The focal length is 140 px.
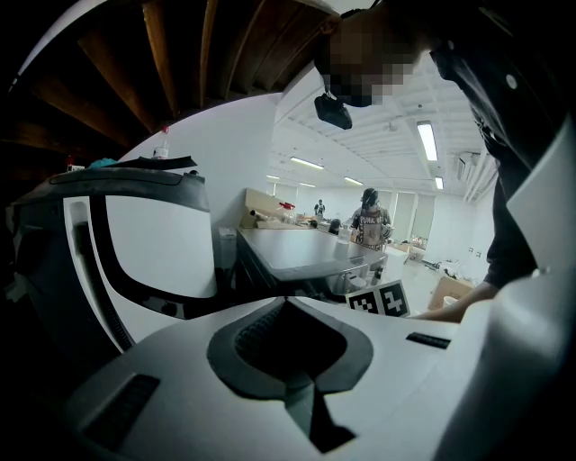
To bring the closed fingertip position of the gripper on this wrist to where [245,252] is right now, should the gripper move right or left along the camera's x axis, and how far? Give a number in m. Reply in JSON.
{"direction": "left", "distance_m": 0.157}

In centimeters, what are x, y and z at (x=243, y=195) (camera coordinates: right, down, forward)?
(-49.0, -42.1, 156.6)

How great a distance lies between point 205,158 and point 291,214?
3.569 feet

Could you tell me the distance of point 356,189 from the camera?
15.838 feet

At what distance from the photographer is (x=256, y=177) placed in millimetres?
1598

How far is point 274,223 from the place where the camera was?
1.050m

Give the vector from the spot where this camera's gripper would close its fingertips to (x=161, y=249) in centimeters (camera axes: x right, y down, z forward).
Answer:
(-28.0, -1.1, 12.9)

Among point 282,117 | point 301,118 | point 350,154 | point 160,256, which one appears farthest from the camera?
point 350,154

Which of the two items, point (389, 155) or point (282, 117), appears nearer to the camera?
point (282, 117)

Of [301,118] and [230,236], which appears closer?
[230,236]

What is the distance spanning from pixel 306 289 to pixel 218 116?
1.765 meters

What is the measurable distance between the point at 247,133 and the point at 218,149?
1.273 ft

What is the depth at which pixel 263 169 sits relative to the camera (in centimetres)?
161.2

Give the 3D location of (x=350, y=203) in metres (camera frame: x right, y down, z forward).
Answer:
(2.591, -1.083, 4.918)

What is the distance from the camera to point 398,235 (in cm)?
408.3

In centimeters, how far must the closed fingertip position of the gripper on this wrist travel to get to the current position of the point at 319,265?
27.5

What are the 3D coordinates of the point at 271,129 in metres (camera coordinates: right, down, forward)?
(-0.164, -1.306, 1.496)

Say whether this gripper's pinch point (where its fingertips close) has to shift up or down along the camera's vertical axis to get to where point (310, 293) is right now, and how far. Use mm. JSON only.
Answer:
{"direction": "down", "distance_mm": 95}

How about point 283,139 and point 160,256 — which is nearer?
point 160,256

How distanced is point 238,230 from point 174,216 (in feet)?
1.348

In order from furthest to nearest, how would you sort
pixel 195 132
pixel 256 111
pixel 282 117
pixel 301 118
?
pixel 301 118, pixel 282 117, pixel 256 111, pixel 195 132

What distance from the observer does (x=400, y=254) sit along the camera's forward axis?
102.07 inches

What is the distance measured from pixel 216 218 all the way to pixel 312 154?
3.424 metres

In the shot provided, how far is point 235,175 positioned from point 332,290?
1532 millimetres

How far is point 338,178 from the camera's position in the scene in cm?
495.6

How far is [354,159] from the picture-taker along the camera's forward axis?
130.41 inches

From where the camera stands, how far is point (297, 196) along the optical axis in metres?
6.064
